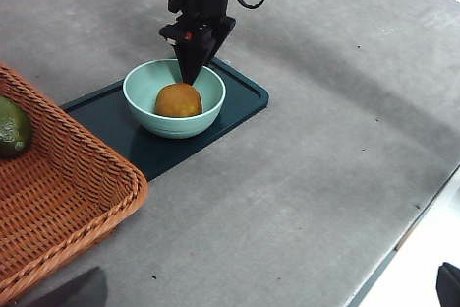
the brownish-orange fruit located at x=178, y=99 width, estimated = 5.3 cm.
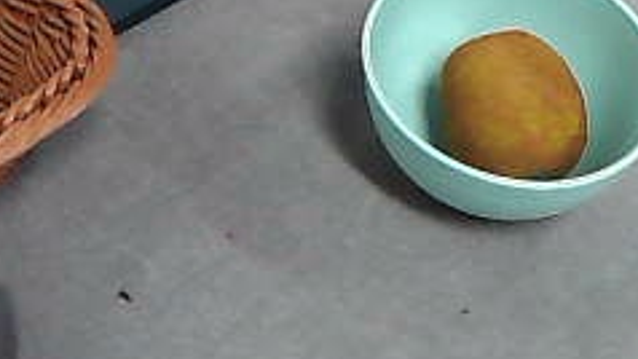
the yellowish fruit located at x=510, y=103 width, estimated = 5.7 cm.
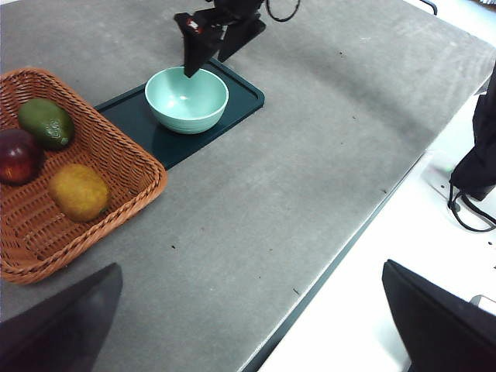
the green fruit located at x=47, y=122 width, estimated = 4.9 cm.
